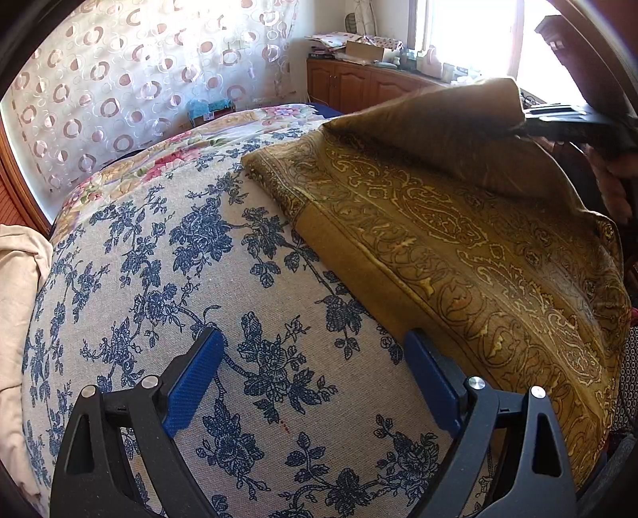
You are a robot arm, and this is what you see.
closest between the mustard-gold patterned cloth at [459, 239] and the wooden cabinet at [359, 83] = the mustard-gold patterned cloth
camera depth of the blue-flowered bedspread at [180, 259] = 14.1 centimeters
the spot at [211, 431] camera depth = 8.5 centimeters
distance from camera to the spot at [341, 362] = 10.7 centimeters
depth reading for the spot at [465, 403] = 6.0 centimeters
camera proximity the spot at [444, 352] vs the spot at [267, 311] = the spot at [444, 352]
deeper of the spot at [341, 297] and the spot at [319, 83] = the spot at [319, 83]
